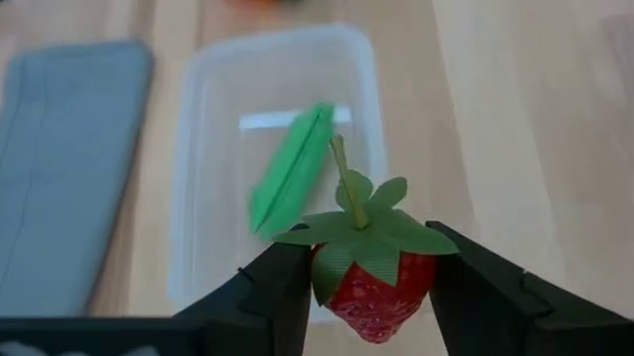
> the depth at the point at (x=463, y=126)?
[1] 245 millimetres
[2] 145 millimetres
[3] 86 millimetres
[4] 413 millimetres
1
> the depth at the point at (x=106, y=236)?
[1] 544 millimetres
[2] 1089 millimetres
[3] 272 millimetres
3
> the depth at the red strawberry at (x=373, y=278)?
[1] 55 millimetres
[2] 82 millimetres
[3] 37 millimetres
2
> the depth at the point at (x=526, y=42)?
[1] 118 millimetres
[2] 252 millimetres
2
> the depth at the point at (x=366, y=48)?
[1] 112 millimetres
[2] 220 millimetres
2
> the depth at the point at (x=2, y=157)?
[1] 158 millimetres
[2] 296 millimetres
2
